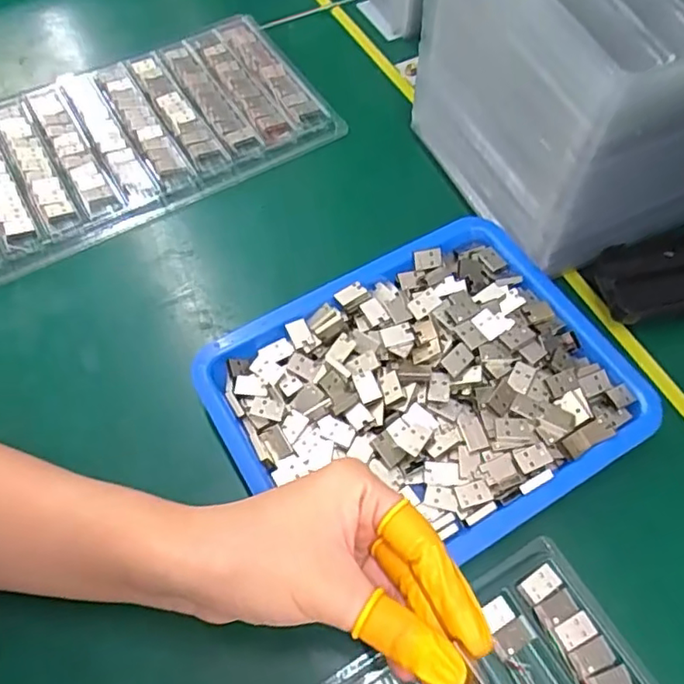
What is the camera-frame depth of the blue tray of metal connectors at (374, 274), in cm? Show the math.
Edge pixels: (251, 491), (580, 312)
True span across the line of sight ≈ 21.3 cm
Apparent span = √((580 − 251)² + (491 − 312)²) = 375 px
Focal length ≈ 610 px
Depth = focal length × true span ÷ apparent span = 610 × 21.3 ÷ 375 = 34.6 cm
